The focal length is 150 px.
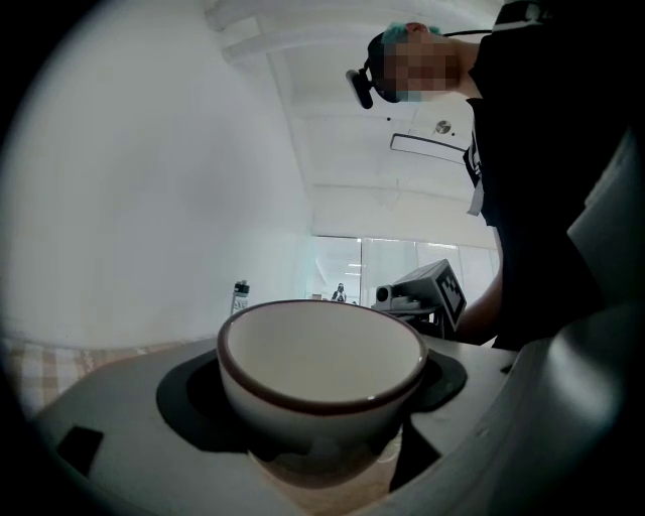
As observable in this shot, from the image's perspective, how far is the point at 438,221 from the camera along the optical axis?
3.127 metres

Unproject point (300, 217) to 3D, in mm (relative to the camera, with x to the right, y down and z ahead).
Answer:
(-311, -582, 2116)

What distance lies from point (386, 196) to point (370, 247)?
128.4cm

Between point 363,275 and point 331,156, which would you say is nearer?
point 331,156

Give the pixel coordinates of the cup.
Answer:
(323, 353)

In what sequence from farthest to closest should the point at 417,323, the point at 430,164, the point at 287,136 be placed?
the point at 430,164 > the point at 287,136 > the point at 417,323

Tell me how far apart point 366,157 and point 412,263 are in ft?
8.056

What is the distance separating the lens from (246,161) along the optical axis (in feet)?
2.385

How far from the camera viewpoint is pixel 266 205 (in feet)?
3.467

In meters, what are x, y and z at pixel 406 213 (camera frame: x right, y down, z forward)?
(1.960, -1.043, 3.201)

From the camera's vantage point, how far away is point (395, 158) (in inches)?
88.56

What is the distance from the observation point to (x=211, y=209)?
532mm

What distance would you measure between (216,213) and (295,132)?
2172mm

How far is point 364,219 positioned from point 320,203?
3.389 feet

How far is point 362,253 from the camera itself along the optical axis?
130.46 inches

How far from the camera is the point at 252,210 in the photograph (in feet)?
2.859

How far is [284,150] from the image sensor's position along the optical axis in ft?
4.203

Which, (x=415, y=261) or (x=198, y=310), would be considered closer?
(x=198, y=310)
